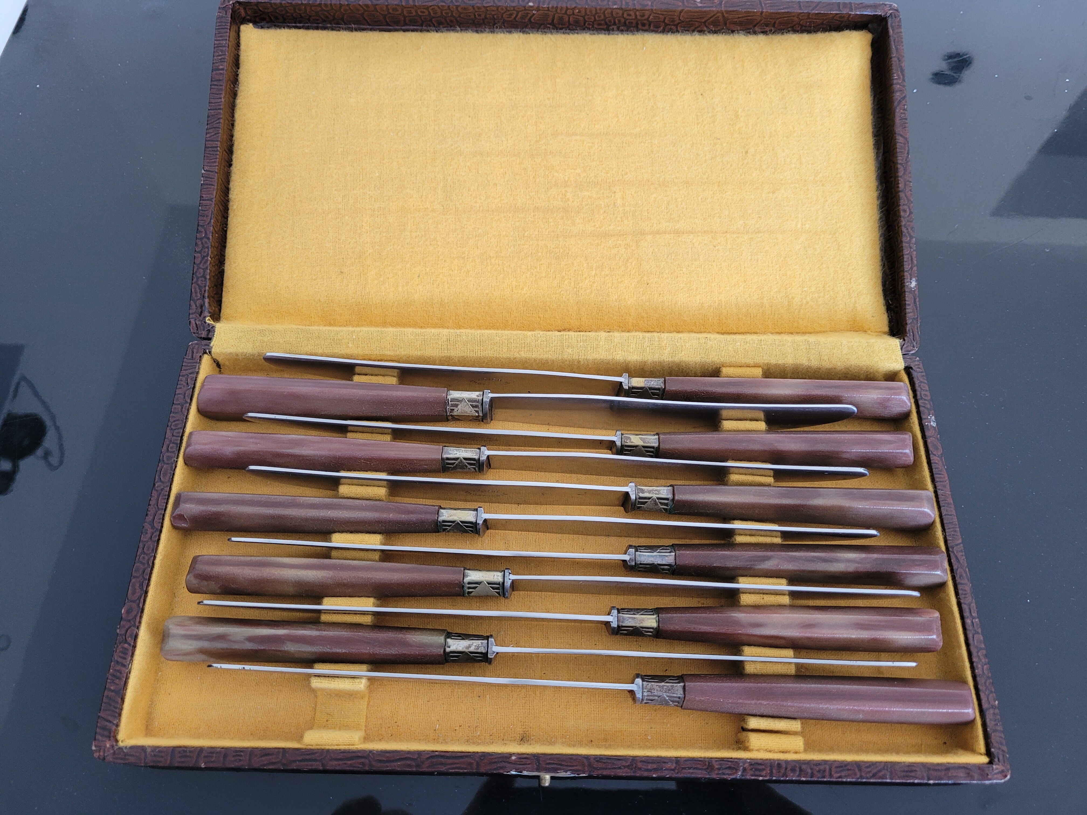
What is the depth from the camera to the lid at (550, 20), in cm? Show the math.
Opposite edges: (203, 165), (911, 174)
Actual span across the view ≈ 28.1 cm
Span in the image = sqrt((911 - 203)^2 + (174 - 165)^2) = 708 px
Focal length ≈ 820 px
Distance = focal length * actual span / span in the image = 820 * 28.1 / 708 = 32.5 cm
